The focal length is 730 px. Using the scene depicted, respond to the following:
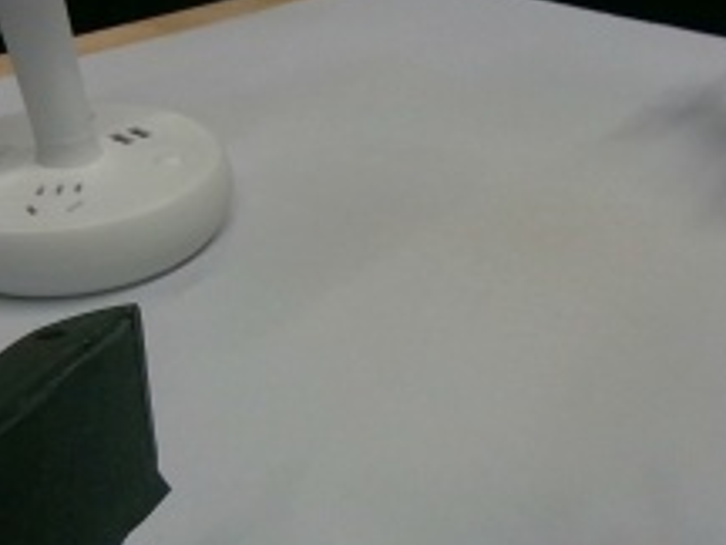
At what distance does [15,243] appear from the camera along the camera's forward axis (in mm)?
256

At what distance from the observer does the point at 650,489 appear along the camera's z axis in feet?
0.648

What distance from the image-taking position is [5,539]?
0.223ft

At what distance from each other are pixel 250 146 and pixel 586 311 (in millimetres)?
197

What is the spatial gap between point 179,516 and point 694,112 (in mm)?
380

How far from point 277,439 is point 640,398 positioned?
0.380 feet

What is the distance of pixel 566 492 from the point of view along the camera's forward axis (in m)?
0.198

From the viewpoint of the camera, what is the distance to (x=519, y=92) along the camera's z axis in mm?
452

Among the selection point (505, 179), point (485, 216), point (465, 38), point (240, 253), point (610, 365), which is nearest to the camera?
point (610, 365)

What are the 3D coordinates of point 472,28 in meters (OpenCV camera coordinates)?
(0.085, -0.186, 0.560)

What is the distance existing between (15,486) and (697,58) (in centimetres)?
55.2

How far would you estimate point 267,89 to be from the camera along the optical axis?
451 millimetres

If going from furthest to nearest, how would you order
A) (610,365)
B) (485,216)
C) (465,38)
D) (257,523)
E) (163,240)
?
(465,38)
(485,216)
(163,240)
(610,365)
(257,523)

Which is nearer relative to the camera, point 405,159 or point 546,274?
point 546,274

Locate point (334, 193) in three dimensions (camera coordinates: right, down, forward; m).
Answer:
(-0.012, -0.036, 0.342)

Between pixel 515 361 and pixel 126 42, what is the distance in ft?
1.485

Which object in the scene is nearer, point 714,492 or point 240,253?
point 714,492

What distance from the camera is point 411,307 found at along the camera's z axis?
0.269 metres

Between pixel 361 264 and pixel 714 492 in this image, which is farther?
pixel 361 264

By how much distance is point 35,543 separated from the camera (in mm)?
72

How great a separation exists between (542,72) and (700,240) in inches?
8.42

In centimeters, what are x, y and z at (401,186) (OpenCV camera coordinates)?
(1.9, -4.0, 34.7)

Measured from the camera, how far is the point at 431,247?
0.304 m
